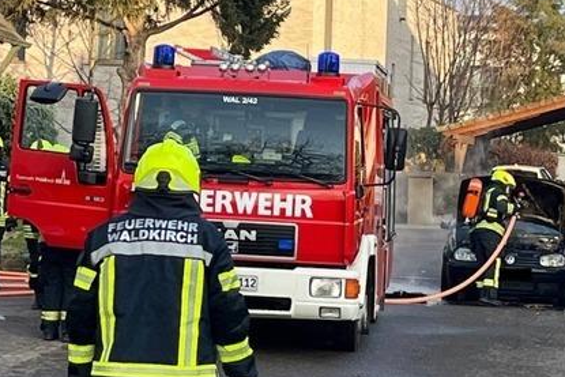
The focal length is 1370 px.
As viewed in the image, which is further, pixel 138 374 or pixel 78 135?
pixel 78 135

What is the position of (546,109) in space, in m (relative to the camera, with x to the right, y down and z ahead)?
(7.08, -2.12, 36.47)

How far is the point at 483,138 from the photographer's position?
39684 mm

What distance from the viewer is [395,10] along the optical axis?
50.3m

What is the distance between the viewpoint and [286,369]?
1137 centimetres

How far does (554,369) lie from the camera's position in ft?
39.3

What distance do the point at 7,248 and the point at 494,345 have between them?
10.1 m

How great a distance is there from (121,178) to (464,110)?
3606cm

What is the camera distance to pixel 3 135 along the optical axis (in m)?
20.8

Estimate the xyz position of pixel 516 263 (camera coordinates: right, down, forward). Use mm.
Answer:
(2901, 928, 16866)

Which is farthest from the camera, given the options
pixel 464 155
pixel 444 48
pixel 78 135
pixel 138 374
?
pixel 444 48

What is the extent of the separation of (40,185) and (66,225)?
44cm

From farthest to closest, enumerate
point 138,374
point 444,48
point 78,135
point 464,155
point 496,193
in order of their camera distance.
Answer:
point 444,48 → point 464,155 → point 496,193 → point 78,135 → point 138,374

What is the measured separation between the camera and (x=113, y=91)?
41.8 metres

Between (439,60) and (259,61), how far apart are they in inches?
1363

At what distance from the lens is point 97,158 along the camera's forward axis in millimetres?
12164

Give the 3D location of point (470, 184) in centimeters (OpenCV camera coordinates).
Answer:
(246, -5, 1782)

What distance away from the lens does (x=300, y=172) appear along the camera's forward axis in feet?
37.5

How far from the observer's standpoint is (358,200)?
11.6 meters

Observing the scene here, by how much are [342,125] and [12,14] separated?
17.7m

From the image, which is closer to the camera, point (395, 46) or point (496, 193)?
point (496, 193)

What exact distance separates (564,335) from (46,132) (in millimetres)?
9753

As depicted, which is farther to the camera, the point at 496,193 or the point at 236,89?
the point at 496,193
